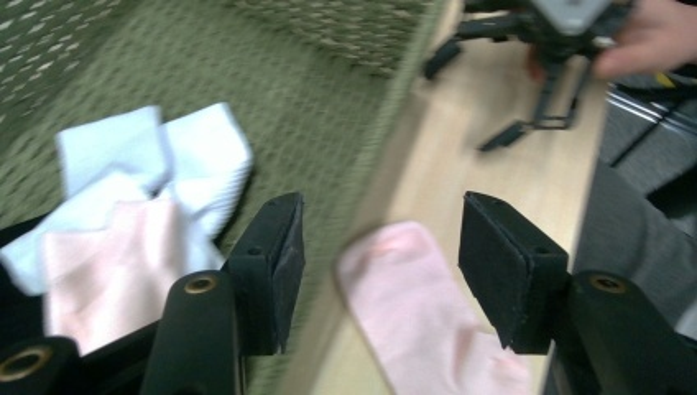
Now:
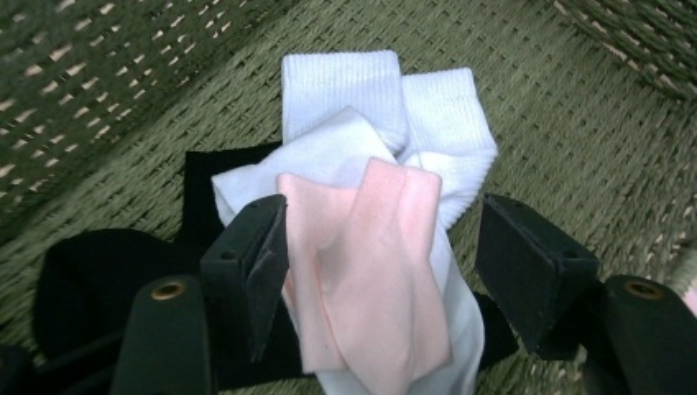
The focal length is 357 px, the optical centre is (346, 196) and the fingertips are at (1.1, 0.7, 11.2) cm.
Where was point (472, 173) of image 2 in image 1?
[226, 186]
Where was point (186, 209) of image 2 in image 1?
out of view
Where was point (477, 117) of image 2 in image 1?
[235, 139]
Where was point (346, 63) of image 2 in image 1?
[112, 125]
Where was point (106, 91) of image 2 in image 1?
out of view
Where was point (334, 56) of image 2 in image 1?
[101, 122]
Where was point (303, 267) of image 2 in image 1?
[57, 305]
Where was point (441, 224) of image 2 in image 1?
[199, 234]
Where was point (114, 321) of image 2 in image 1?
out of view
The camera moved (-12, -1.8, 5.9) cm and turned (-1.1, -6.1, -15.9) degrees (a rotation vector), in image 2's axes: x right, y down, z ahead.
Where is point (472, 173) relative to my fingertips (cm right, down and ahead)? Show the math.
Same point in image 1: (226, 186)
Lens distortion: small
Corrected for the turn = (226, 186) rotated by (1.1, 6.1, 15.9) degrees = (274, 153)
Shift in x = 274 − 472 = -198 px
Pixels from centre = 274 − 346 = -72 px
Depth = (focal length × move right − pixels from centre × move ahead) / shift = (357 × (-12) − (-72) × 5.9) / (-198) = (-4284 − (-424.8)) / (-198) = -3859.2 / (-198) = 19.5 cm
Right of the camera = (x − centre x) × depth / focal length = (472 − 346) × 19.5 / 357 = 6.9 cm
Down from the camera = (y − centre y) × depth / focal length = (173 − 196) × 19.5 / 357 = -1.3 cm
Offset = (right, down, depth) − fingertips = (6.9, -1.3, 19.5) − (1.1, 0.7, 11.2) = (5.8, -2.0, 8.3) cm
Is that point where the fingertips would close? no
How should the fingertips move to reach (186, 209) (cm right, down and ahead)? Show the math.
Same point in image 1: out of view, so can't triangulate
Depth ≈ 18.2 cm
Right of the camera = (x − centre x) × depth / focal length = (186 − 346) × 18.2 / 357 = -8.2 cm
Down from the camera = (y − centre y) × depth / focal length = (209 − 196) × 18.2 / 357 = 0.7 cm
Offset = (right, down, depth) − fingertips = (-8.2, 0.7, 18.2) − (1.1, 0.7, 11.2) = (-9.3, 0.0, 7.0) cm
Is that point where the fingertips would close? no
